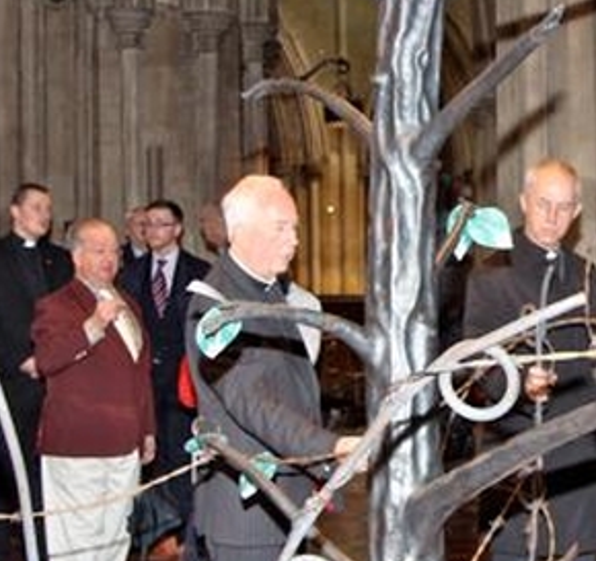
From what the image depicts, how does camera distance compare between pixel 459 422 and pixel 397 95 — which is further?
pixel 459 422

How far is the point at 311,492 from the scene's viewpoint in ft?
9.79

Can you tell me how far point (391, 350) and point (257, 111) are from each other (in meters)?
9.37

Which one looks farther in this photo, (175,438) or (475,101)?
(175,438)

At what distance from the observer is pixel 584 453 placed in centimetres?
336

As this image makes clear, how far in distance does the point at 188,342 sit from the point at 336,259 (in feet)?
59.5

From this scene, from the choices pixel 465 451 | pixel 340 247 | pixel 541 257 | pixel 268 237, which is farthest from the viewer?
pixel 340 247

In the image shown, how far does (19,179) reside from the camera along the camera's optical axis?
399 inches

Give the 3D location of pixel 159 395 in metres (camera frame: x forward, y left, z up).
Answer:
(5.85, 0.56, -0.47)

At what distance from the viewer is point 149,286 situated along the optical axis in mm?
5748

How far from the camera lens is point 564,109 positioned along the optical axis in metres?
6.92

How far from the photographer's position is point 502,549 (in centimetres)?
335

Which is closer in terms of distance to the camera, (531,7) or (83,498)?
(83,498)

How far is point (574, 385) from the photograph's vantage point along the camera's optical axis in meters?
3.36

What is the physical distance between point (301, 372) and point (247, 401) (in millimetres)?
273

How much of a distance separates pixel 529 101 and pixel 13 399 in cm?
297

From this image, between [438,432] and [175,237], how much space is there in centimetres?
379

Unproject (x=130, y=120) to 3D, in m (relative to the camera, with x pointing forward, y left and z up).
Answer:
(10.25, 1.18, 1.14)

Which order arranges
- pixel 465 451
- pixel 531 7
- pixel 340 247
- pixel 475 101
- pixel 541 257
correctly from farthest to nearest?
pixel 340 247, pixel 465 451, pixel 531 7, pixel 541 257, pixel 475 101

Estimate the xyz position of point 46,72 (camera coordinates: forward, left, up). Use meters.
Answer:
(10.14, 1.75, 1.45)

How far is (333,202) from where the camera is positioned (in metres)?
21.4

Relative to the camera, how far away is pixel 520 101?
7053 millimetres

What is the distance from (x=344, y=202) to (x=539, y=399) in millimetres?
18802
